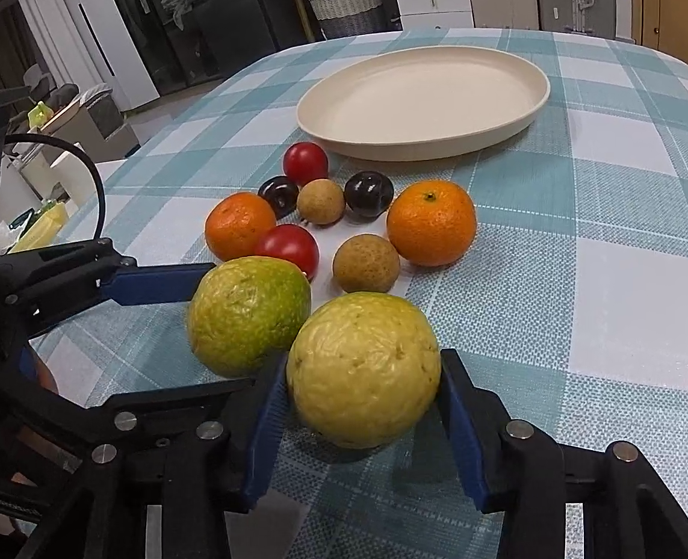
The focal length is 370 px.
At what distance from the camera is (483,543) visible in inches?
3.64

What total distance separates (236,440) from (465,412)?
5.5 cm

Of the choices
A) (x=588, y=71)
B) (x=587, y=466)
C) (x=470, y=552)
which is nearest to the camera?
(x=587, y=466)

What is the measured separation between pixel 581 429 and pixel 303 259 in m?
0.140

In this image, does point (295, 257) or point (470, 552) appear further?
point (295, 257)

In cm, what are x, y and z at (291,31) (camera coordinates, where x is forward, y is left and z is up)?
(176.8, 32.5, 142.4)

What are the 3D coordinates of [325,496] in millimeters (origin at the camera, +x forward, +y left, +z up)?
(119, 8, -80)

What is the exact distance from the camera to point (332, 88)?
1.008 ft

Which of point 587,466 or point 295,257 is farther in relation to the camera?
point 295,257

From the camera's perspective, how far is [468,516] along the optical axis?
10.1 cm

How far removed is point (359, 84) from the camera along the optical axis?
0.319m

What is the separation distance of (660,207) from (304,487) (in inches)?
9.19

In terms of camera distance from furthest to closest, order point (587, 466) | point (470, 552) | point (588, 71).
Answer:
point (588, 71)
point (470, 552)
point (587, 466)

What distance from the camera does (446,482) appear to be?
0.111m

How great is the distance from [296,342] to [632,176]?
0.221 meters

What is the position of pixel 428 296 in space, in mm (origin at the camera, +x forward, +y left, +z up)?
(164, -38, -8)

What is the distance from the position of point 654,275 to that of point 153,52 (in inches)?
126.21

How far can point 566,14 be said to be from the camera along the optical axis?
1073 mm

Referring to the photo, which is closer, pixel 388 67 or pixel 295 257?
pixel 295 257

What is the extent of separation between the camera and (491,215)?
0.185 meters

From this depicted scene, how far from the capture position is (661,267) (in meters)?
0.132

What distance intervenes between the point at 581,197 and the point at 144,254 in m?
0.303

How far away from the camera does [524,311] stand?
0.475 ft
